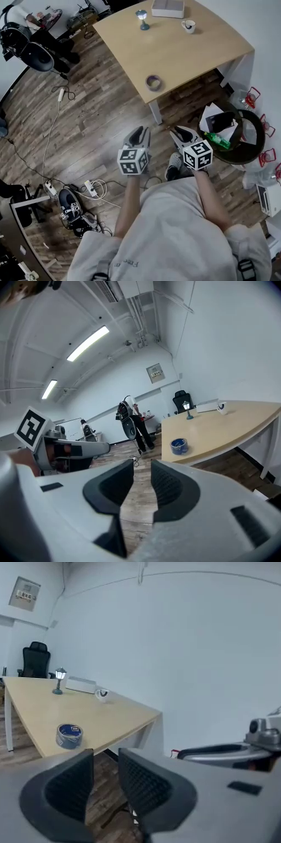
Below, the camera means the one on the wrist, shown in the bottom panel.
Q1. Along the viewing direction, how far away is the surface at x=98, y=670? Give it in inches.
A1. 56.0

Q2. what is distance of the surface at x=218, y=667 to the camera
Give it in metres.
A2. 0.954

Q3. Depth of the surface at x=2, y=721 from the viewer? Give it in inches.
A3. 40.8

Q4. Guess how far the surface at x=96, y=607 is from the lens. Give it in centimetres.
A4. 135.2

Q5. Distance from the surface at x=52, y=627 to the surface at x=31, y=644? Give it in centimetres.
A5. 56.1

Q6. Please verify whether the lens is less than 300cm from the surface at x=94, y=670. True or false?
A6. true

